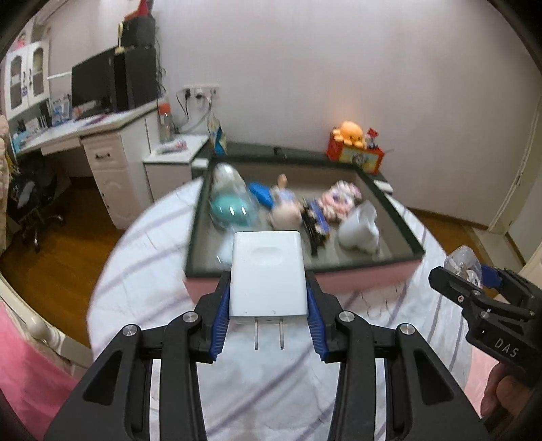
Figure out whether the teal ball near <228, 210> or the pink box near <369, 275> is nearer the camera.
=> pink box
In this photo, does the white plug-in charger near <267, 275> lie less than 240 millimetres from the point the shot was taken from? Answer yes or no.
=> yes
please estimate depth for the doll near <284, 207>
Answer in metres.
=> 0.262
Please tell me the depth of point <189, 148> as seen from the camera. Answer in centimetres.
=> 111.7
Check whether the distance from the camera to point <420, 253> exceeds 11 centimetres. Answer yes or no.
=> yes
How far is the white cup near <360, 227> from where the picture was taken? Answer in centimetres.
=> 24.1
